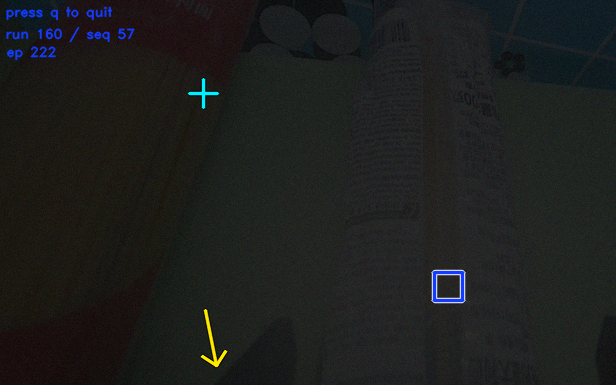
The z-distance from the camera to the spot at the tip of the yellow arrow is 0.179m.
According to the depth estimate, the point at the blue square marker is 0.146m from the camera.
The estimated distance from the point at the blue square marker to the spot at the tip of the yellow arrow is 0.086m.
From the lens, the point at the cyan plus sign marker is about 0.212m away.
